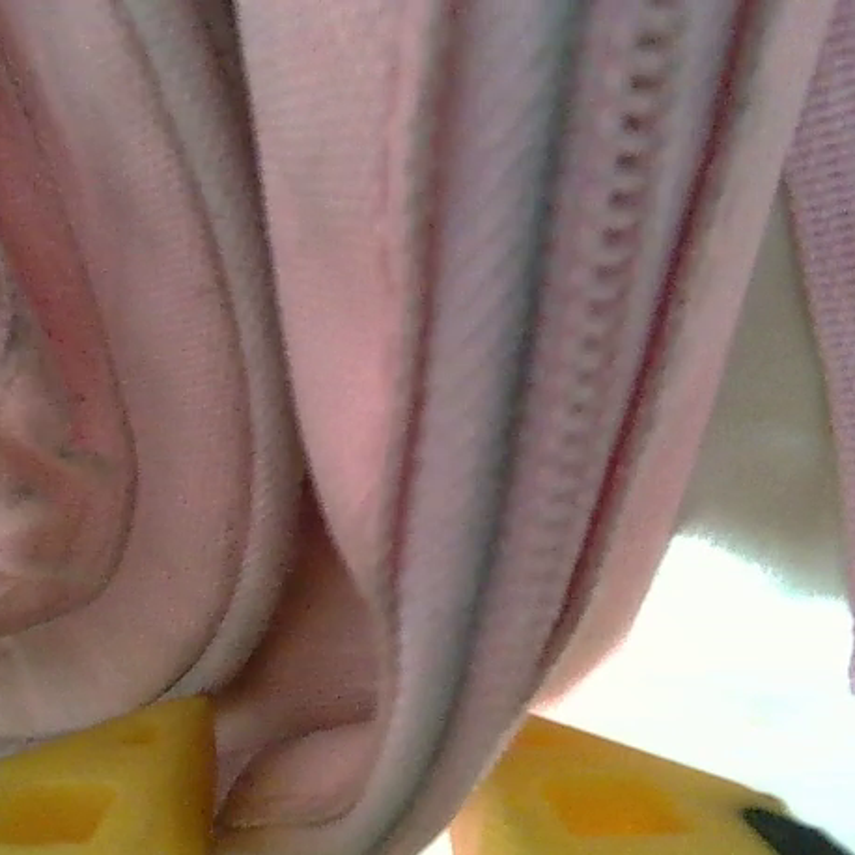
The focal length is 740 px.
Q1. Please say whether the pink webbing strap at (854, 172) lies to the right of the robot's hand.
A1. Yes.

